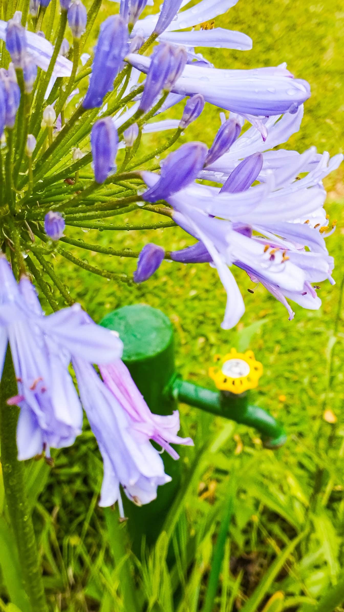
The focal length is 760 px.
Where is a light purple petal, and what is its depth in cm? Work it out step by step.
Position in the image: (210, 39)
Opposite edges: (159, 35), (251, 41)
Size in the image = √((251 − 159)² + (41 − 35)²) = 92 px
Actual size ≈ 2.9 cm
Depth = focal length × actual size / size in the image = 760 × 2.9 / 92 = 24.0 cm
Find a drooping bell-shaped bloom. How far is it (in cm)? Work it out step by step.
Position in the image: (239, 87)
Opposite edges: (129, 63), (307, 98)
Size in the image = √((307 − 129)² + (98 − 63)²) = 181 px
Actual size ≈ 5.3 cm
Depth = focal length × actual size / size in the image = 760 × 5.3 / 181 = 22.3 cm
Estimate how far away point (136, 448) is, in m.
0.220
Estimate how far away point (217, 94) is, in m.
0.222
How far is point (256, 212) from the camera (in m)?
0.214
